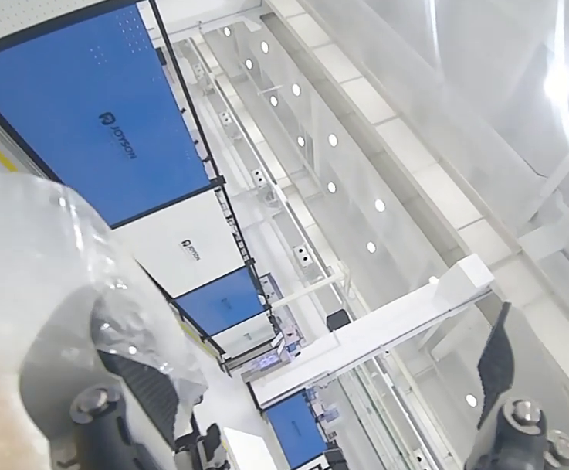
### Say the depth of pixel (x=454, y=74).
707.8 cm

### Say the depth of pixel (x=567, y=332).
610.7 cm

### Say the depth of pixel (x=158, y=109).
251.3 cm

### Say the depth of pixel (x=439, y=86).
720.0 cm

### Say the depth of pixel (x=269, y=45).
999.2 cm

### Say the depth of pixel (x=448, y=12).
669.3 cm

